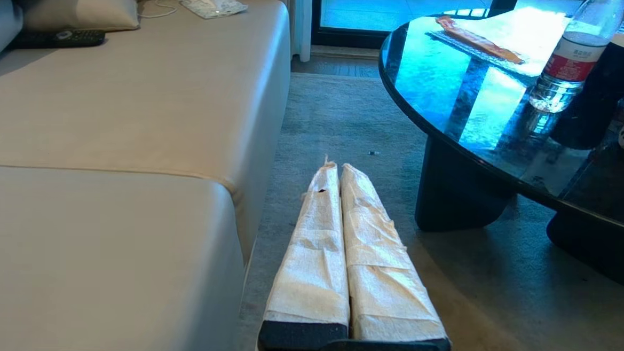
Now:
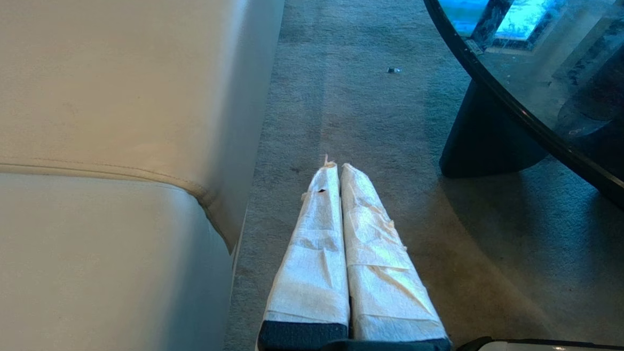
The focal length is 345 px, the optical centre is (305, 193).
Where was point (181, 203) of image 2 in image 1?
[218, 193]
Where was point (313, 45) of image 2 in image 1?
[308, 134]
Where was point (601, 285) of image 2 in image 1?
[566, 317]
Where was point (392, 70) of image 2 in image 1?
[372, 152]
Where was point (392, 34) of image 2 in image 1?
[371, 128]
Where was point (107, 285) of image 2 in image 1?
[171, 231]
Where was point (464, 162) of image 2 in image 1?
[433, 214]
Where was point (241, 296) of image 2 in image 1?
[244, 327]
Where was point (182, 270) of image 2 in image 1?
[220, 232]
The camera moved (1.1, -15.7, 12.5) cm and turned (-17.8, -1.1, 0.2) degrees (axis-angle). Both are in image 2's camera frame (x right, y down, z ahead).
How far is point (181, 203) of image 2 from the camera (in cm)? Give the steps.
Same point in image 1: (218, 193)
Lens distortion: small
With the camera's turn undone = (218, 193) rotated by (17.8, 1.1, -0.2) degrees = (221, 83)
Shift in y = 83 - 203 = -120 px
Pixels from centre = 83 - 193 = -110 px
Depth = (focal length * move down - pixels from centre * move ahead) / shift = (345 * (-15.7) - (-110) * 12.5) / (-120) = (-5416.5 - (-1375)) / (-120) = -4041.5 / (-120) = 33.7 cm
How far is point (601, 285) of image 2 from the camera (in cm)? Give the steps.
Same point in image 1: (566, 317)
Lens distortion: small
With the camera's turn undone = (566, 317) rotated by (17.8, 1.1, -0.2) degrees = (561, 205)
Shift in y = 205 - 285 = -80 px
Pixels from centre = 205 - 193 = 12 px
Depth = (focal length * move down - pixels from centre * move ahead) / shift = (345 * (-15.7) - 12 * 12.5) / (-80) = (-5416.5 - 150) / (-80) = -5566.5 / (-80) = 69.6 cm
